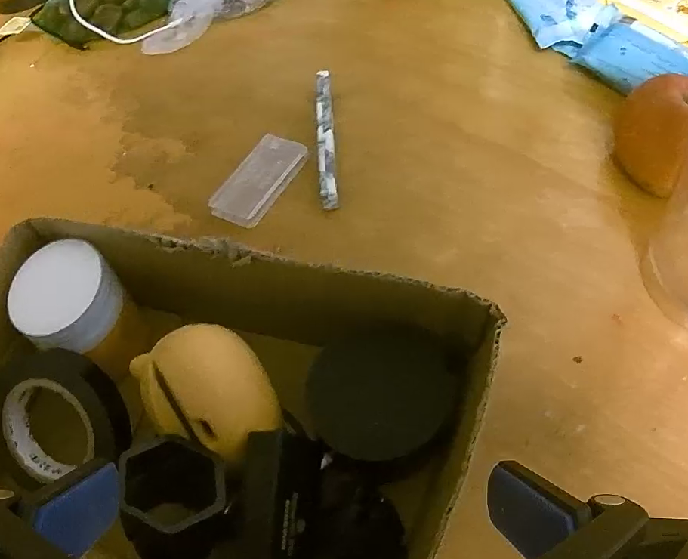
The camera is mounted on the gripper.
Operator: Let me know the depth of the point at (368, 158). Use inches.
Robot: 13.8 in.
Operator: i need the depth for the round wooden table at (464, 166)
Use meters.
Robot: 0.342 m.
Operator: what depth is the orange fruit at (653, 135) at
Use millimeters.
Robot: 286 mm.
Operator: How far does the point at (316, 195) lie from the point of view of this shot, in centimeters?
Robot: 33.8 cm.
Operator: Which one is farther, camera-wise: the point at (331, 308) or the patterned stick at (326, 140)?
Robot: The patterned stick at (326, 140).
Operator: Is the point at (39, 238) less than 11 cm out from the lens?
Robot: No.
